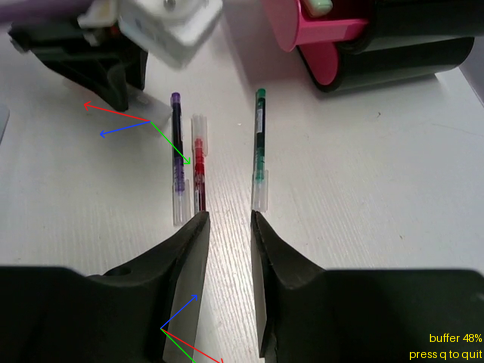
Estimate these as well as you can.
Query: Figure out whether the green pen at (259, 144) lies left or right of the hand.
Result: Right, as far as I can tell.
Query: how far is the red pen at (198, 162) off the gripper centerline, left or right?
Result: My estimate is 3.7 centimeters left.
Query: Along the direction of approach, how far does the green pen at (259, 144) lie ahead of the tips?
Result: 14.6 centimeters.
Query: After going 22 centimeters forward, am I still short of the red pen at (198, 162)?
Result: No.
